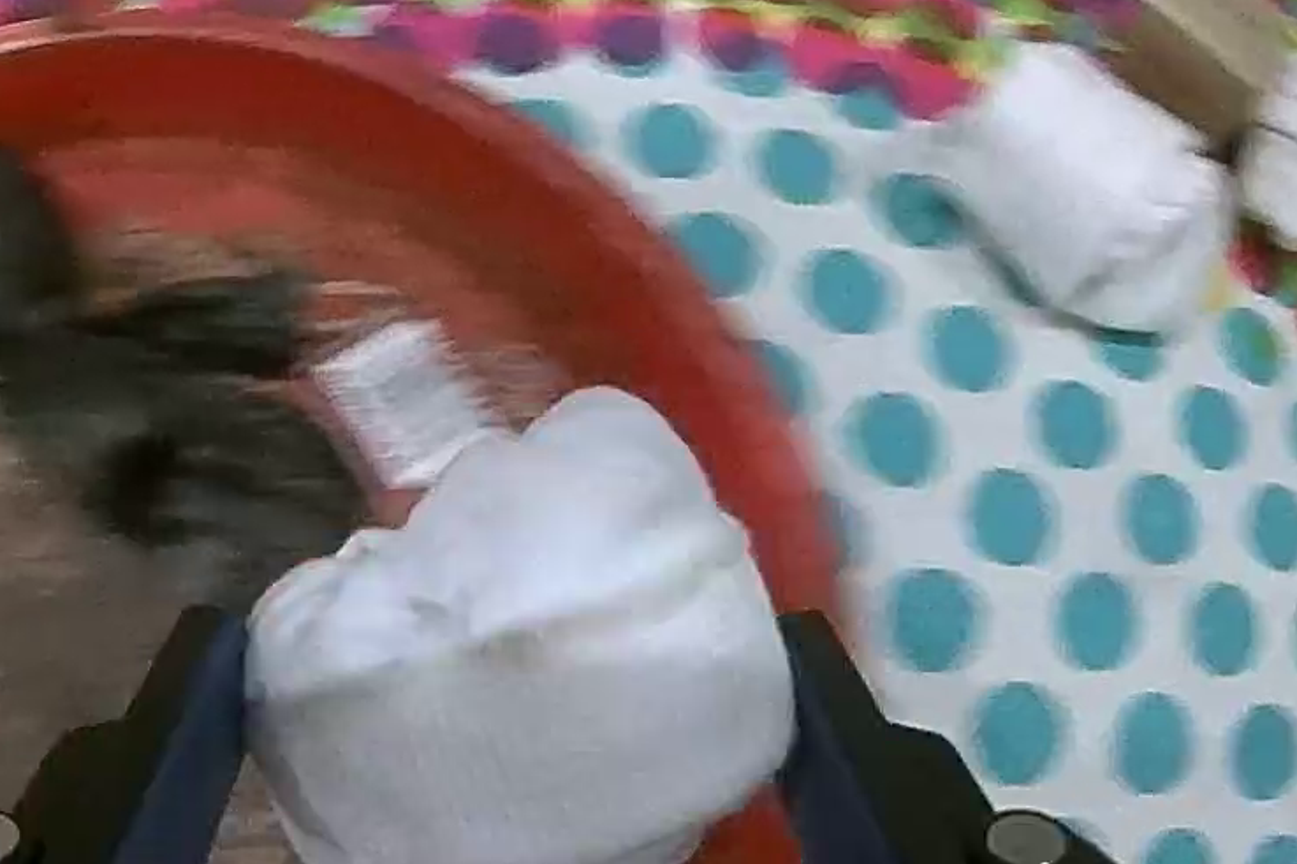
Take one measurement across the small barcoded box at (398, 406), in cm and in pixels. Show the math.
True span ≈ 2.7 cm
Endpoints: (349, 440), (462, 365)
Apparent span = √((462 − 349)² + (440 − 365)²) = 136 px
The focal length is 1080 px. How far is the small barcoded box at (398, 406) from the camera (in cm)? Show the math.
Distance from the camera = focal length × true span / apparent span = 1080 × 2.7 / 136 = 21.4 cm
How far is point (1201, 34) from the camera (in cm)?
25.4
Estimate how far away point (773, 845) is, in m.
0.19
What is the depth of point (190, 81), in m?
0.26
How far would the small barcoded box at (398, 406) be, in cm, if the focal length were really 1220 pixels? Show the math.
Distance from the camera = focal length × true span / apparent span = 1220 × 2.7 / 136 = 24.2 cm
